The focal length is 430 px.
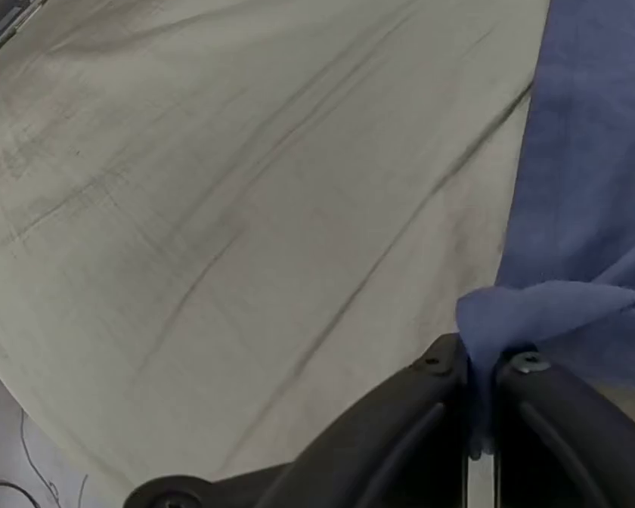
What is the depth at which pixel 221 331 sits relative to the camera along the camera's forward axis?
16.7 centimetres

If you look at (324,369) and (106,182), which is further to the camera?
(106,182)

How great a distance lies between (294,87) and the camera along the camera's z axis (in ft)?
0.679

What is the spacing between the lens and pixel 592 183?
0.152 m

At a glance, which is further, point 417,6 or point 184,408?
point 417,6

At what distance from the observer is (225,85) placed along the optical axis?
218mm

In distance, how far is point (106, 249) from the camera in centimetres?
19.4

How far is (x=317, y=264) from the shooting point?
0.168 meters

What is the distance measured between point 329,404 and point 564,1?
9.79 inches

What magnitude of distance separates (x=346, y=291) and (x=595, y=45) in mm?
185

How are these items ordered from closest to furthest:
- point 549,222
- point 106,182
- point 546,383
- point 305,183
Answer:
1. point 546,383
2. point 549,222
3. point 305,183
4. point 106,182

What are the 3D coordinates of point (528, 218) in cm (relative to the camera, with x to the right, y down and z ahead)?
(8.2, -1.2, 15.4)

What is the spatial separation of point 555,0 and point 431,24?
82 millimetres

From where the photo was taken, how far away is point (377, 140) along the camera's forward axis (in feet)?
0.603

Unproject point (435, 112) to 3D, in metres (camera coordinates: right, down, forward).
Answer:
(0.052, -0.065, 0.184)

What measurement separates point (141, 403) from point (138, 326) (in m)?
0.030

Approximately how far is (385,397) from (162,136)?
0.585ft

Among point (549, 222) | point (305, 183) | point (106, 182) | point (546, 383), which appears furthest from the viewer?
point (106, 182)

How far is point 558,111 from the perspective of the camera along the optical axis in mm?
168

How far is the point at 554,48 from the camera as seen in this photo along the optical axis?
18.2cm

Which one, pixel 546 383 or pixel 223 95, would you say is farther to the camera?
pixel 223 95

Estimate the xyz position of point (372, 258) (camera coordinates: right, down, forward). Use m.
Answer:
(0.021, 0.002, 0.164)

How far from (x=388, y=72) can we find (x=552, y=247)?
117 mm
